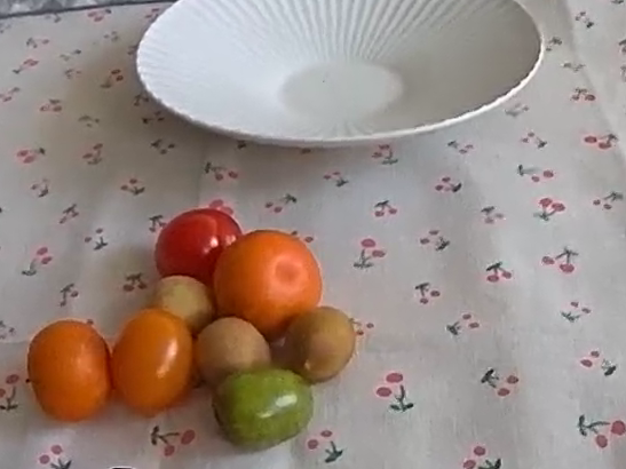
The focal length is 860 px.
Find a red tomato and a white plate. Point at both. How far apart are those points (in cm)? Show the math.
Red tomato: at (188, 245), depth ~ 33.4 cm
White plate: at (308, 48), depth ~ 48.8 cm
Gap across the image ~ 12.3 cm
Depth gap = 48.8 - 33.4 = 15.4 cm
Distance = sqrt(gap across the image**2 + depth gap**2) = sqrt(12.3**2 + 15.4**2) = 19.7 cm
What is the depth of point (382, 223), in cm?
38.6
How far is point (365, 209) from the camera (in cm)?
39.4
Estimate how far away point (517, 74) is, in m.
0.416
